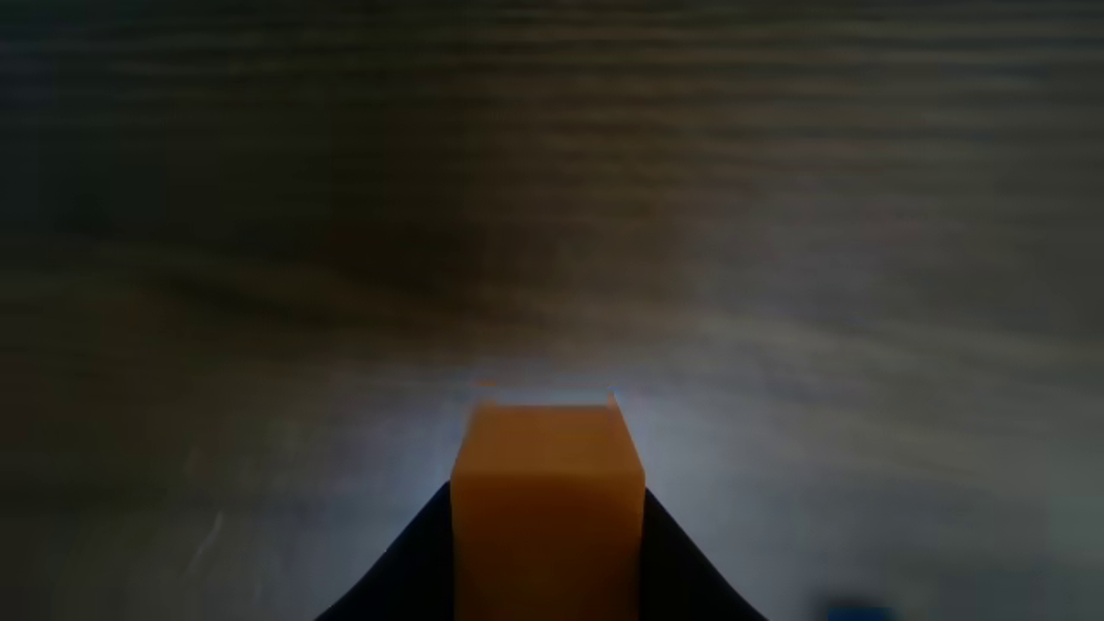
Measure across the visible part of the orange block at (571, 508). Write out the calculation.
True size ~ 2.7 cm
Opposite edges: (452, 508), (642, 508)
Size in pixels = 642 - 452 = 190 px
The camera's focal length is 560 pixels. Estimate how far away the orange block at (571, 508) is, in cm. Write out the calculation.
Depth = focal length * true size / size in pixels = 560 * 2.7 / 190 = 8.0 cm
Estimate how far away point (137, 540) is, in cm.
17.9
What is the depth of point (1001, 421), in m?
0.190
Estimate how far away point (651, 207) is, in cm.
17.7
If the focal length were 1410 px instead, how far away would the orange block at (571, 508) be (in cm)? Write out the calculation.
Depth = focal length * true size / size in pixels = 1410 * 2.7 / 190 = 20.0 cm
